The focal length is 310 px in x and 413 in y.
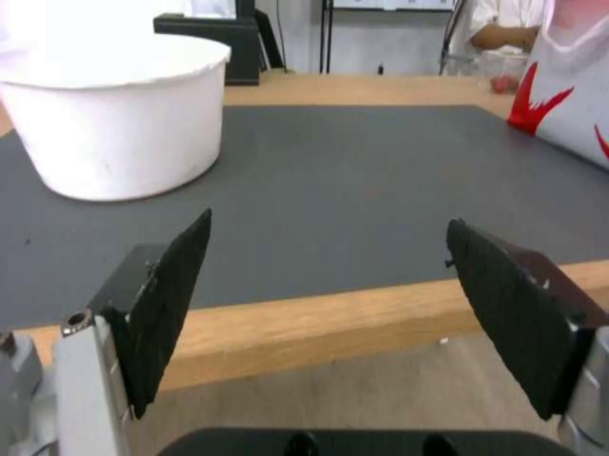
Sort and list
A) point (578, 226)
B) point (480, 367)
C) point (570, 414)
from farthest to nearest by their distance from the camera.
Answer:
point (480, 367), point (578, 226), point (570, 414)

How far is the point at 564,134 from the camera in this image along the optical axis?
0.442m

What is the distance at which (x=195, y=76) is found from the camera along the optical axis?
0.279 metres

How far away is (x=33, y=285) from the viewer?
20.7 cm

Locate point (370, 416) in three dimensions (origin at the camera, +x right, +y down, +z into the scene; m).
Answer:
(0.201, 0.433, 0.949)

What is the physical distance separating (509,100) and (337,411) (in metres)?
0.781

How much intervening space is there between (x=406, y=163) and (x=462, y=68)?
2025mm

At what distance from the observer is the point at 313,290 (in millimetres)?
224

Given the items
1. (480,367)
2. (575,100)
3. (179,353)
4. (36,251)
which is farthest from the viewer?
(480,367)

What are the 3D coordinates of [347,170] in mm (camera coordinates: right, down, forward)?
(51, -53, 370)

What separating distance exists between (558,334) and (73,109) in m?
0.308

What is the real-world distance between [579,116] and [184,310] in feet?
1.749

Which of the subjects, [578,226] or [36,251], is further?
[578,226]

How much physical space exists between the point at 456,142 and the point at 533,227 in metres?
0.192

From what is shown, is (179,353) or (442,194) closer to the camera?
(179,353)

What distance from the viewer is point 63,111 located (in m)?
0.242

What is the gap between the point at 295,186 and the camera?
0.333m

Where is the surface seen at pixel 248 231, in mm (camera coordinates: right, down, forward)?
(-49, 2, 271)

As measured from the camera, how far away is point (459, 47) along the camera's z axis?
207.7cm

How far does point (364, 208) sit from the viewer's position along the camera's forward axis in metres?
0.308

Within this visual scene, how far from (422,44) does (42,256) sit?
3774 mm

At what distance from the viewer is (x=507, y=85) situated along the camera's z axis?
0.749m

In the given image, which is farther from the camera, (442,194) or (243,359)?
(442,194)
